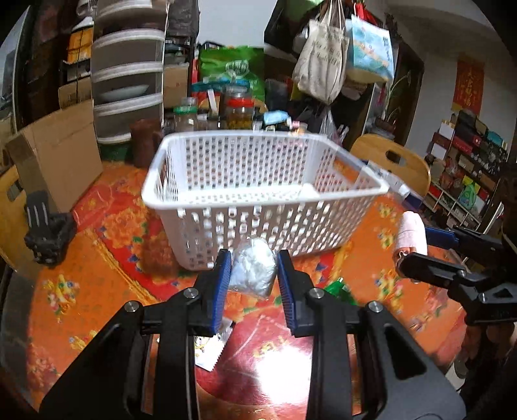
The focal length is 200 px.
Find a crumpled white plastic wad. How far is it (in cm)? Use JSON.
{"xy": [254, 269], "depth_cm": 12.5}
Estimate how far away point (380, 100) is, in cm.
218.8
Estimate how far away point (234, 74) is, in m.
1.068
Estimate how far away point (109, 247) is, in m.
0.287
